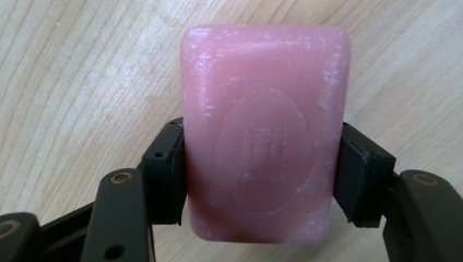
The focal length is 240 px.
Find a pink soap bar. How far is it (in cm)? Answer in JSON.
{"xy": [265, 72], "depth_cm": 6.4}
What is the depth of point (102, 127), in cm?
11.1
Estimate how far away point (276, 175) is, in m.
0.071
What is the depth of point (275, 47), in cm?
6.3
